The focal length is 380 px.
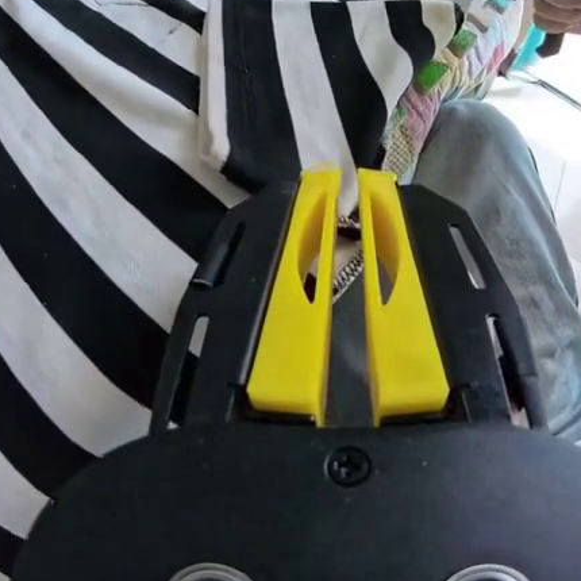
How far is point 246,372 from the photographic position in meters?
0.076

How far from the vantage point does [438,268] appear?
0.083 metres

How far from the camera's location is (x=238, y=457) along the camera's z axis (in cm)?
6.0

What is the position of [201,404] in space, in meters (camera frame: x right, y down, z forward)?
(-0.017, 0.022, 0.072)

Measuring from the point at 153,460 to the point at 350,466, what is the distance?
0.102ft

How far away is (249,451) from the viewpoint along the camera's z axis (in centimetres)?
6.0

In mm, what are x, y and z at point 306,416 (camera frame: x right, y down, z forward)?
(2, 24, 71)

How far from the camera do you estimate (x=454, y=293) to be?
0.079 m

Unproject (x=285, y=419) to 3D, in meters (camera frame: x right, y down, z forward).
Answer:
(-0.001, 0.024, 0.072)

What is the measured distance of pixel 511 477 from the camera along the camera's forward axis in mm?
50

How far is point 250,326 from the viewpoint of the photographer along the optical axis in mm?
81

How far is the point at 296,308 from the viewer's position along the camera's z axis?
8.3cm

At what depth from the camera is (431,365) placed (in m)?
0.070

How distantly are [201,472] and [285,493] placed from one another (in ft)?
0.043
